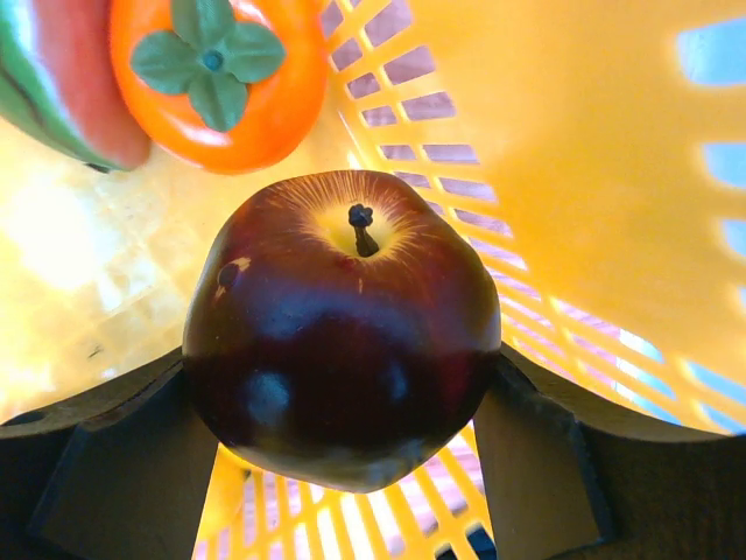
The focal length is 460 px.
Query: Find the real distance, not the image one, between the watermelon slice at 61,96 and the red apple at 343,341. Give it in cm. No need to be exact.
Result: around 15cm
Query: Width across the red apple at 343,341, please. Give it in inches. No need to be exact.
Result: around 3in
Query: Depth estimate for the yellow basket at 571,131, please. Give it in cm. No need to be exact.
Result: around 10cm
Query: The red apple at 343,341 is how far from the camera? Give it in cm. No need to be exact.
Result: around 9cm
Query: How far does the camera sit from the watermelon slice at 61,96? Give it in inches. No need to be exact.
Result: around 6in
